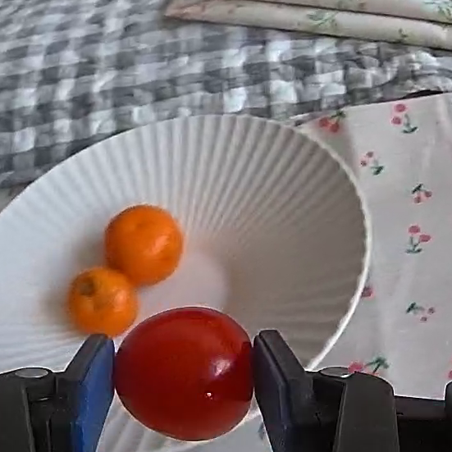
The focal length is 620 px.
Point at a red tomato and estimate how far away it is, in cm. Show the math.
Pixel: (185, 362)
Opposite edges: (183, 308), (183, 439)
Apparent size = 439 - 308 = 131 px
Real size: about 2.9 cm
Depth = focal length * real size / apparent size = 620 * 2.9 / 131 = 13.7 cm
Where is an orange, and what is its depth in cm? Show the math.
Pixel: (144, 240)
Opposite edges: (112, 219), (177, 267)
Apparent size = sqrt((177 - 112)^2 + (267 - 219)^2) = 81 px
Real size: about 4.1 cm
Depth = focal length * real size / apparent size = 620 * 4.1 / 81 = 31.4 cm
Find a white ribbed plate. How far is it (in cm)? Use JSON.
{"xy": [267, 211], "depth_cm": 31.9}
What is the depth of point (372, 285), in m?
0.29
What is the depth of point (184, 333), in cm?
13.1
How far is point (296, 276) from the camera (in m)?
0.28
